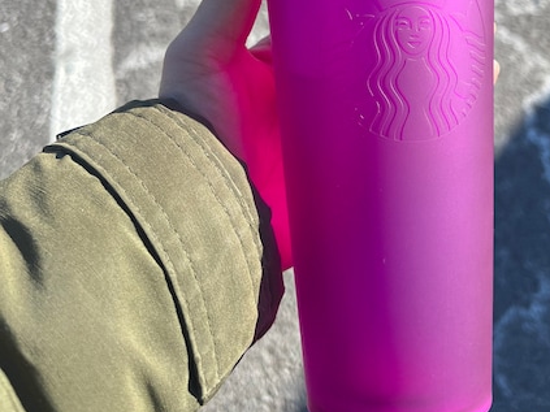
Measured from the camera, the matte pink tumbler at pixel (382, 68) is 463 millimeters away.
The distance from the camera to the jacket cuff at pixel (190, 226) comes out to 465 millimeters.
The distance between the lens and the point at (418, 52) is 464 millimeters.
